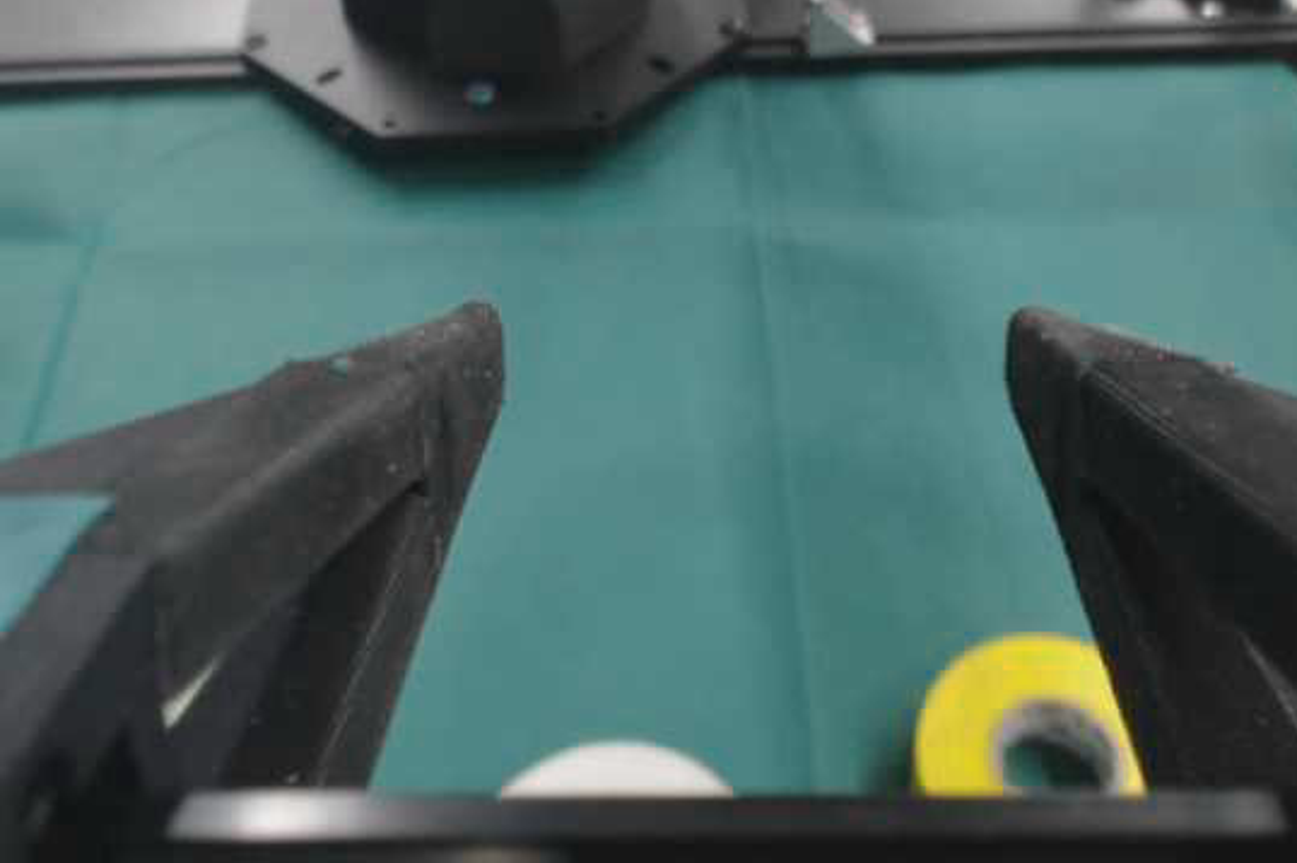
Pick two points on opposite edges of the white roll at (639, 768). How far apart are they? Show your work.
True size ≈ 4.8 cm
Endpoints: (526, 768), (709, 768)
Size in the image = 709 - 526 = 183 px
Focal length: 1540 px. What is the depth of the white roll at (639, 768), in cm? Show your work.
Depth = focal length · true size / size in the image = 1540 · 4.8 / 183 = 40.4 cm
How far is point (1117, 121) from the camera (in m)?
0.636
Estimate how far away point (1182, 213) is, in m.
0.597
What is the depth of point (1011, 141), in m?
0.625
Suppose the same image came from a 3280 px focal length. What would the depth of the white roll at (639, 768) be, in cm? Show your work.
Depth = focal length · true size / size in the image = 3280 · 4.8 / 183 = 86.0 cm
